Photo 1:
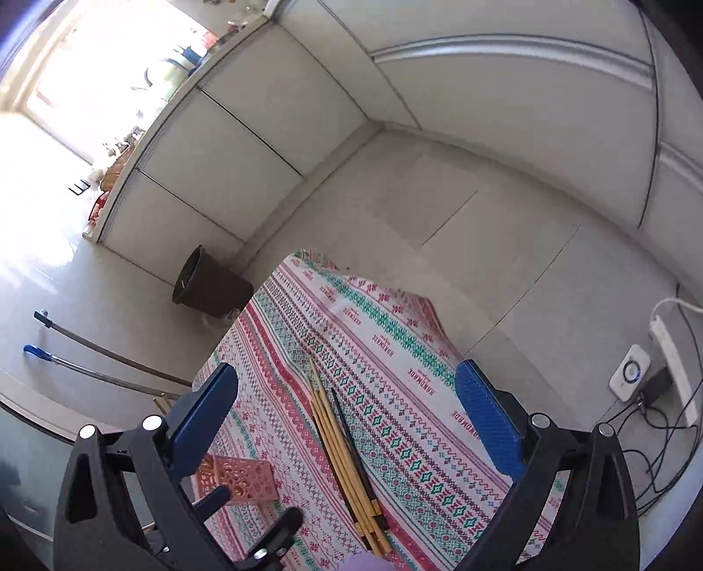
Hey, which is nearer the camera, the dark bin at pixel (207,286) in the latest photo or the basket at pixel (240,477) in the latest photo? the basket
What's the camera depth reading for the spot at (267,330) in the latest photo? around 48.2cm
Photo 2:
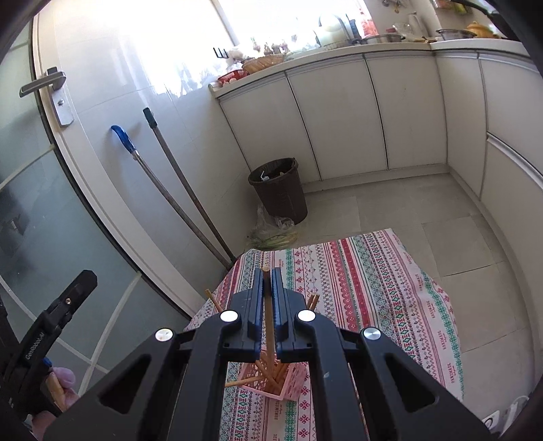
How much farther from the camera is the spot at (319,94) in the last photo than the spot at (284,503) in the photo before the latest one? 56.8cm
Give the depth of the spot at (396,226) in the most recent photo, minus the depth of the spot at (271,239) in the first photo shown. -43.6cm
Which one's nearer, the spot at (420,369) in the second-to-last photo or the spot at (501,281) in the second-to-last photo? the spot at (420,369) in the second-to-last photo
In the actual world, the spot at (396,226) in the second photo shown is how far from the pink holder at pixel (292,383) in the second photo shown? around 82.3cm
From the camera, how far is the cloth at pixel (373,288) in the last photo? around 38.1cm
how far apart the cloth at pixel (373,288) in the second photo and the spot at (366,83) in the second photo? around 92.7cm
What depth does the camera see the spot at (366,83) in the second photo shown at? around 75.8cm
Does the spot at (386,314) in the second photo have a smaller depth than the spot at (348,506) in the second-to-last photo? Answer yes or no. no
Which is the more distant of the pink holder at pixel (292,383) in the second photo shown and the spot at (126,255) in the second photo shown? the spot at (126,255) in the second photo shown
